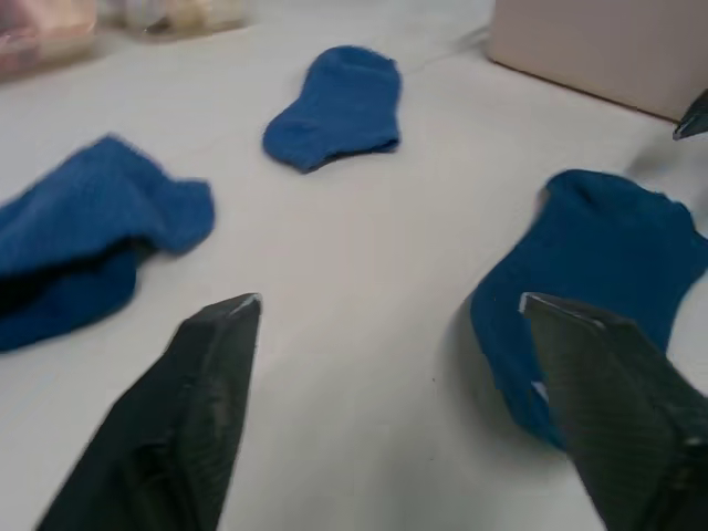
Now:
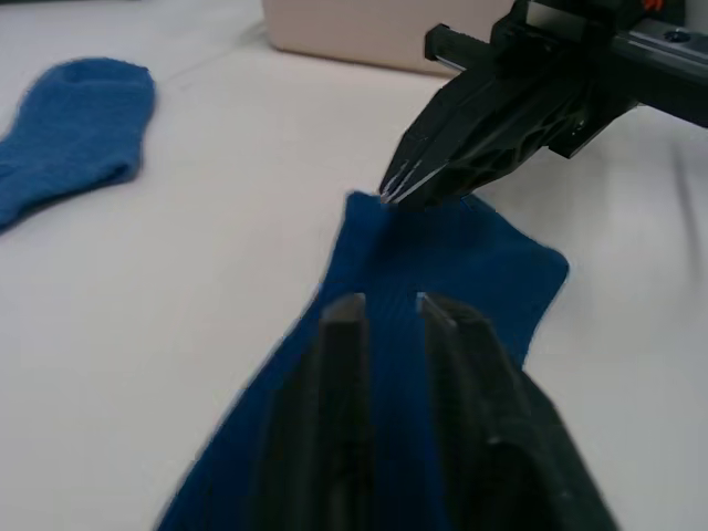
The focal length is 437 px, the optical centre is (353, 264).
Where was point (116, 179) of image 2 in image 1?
[384, 149]
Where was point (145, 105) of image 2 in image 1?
[395, 93]
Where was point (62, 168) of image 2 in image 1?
[351, 133]
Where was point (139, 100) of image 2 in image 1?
[392, 88]
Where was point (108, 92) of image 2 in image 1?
[368, 77]
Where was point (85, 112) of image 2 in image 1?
[355, 91]
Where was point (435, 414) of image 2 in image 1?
on the gripper
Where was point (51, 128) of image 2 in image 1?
[335, 100]
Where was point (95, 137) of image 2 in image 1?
[368, 113]
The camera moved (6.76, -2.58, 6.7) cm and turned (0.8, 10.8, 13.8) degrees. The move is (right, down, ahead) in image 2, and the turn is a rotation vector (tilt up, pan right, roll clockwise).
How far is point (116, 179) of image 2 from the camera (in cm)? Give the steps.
In image 1: (384, 149)
Lens distortion: small
Without the rotation = (384, 149) rotated by (-0.8, -10.8, -13.8) degrees = (274, 160)
Parallax in x = 274 - 116 = 158 px
Pixels from centre = 274 - 353 = -79 px
Depth = (focal length * move right - pixels from centre * move ahead) / parallax = (437 * 6.76 - (-79) * 6.7) / 158 = (2954.12 - (-529.3)) / 158 = 3483.42 / 158 = 22.0 cm
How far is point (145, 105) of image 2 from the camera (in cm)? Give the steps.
In image 1: (395, 93)
Lens distortion: small
Without the rotation = (395, 93) rotated by (-0.8, -10.8, -13.8) degrees = (272, 103)
Parallax in x = 272 - 145 = 127 px
Pixels from centre = 272 - 353 = -81 px
Depth = (focal length * move right - pixels from centre * move ahead) / parallax = (437 * 6.76 - (-81) * 6.7) / 127 = (2954.12 - (-542.7)) / 127 = 3496.82 / 127 = 27.5 cm
